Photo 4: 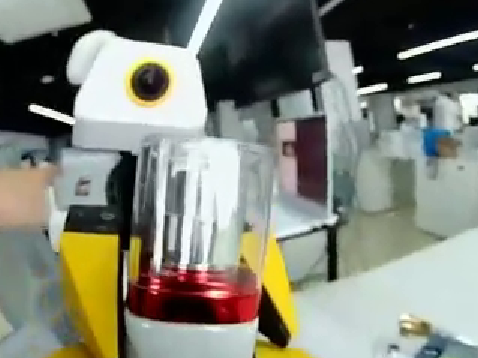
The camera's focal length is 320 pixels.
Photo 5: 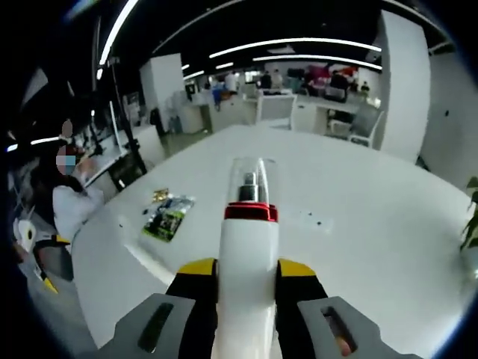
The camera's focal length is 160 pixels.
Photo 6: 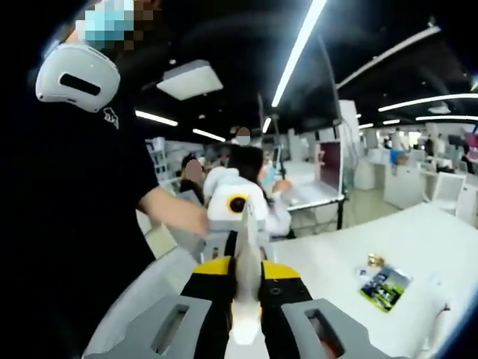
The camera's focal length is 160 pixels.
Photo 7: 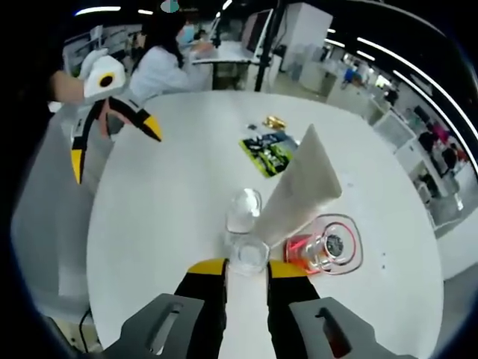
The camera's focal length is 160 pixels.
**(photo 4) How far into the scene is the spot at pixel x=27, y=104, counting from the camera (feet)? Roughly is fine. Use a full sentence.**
Relative to the camera, the spot at pixel x=27, y=104 sits at a depth of 15 feet.

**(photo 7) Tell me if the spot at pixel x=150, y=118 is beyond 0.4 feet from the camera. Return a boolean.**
True

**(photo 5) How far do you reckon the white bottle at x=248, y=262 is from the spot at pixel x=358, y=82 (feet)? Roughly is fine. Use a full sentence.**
A string stretched from the white bottle at x=248, y=262 to the spot at pixel x=358, y=82 would measure 18 feet.

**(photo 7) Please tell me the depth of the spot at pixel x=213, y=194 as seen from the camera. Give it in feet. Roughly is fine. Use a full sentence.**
The distance from the camera to the spot at pixel x=213, y=194 is 1 foot.

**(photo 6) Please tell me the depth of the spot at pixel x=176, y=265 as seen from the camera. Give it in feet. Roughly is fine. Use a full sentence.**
The spot at pixel x=176, y=265 lies at roughly 1 foot from the camera.

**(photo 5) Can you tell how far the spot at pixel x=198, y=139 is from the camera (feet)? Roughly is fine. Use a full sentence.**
The spot at pixel x=198, y=139 is at a depth of 11 feet.

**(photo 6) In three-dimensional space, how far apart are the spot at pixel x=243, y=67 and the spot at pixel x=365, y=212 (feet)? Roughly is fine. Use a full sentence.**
The distance of the spot at pixel x=243, y=67 from the spot at pixel x=365, y=212 is about 11 feet.

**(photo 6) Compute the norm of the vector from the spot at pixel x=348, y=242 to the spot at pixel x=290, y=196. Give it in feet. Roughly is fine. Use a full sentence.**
The spot at pixel x=348, y=242 and the spot at pixel x=290, y=196 sit about 1 foot from each other.

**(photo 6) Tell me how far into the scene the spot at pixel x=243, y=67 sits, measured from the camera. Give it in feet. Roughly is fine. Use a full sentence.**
From the lens, the spot at pixel x=243, y=67 is about 8 feet away.

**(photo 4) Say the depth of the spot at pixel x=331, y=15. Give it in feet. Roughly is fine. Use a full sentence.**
Looking through the camera, the spot at pixel x=331, y=15 is about 13 feet away.

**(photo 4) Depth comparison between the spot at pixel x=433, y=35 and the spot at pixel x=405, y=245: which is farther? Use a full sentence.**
Measured from the camera, the farther of the spot at pixel x=433, y=35 and the spot at pixel x=405, y=245 is the spot at pixel x=433, y=35.

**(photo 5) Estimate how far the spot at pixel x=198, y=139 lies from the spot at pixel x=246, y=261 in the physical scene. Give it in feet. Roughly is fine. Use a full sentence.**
A string stretched from the spot at pixel x=246, y=261 to the spot at pixel x=198, y=139 would measure 12 feet.

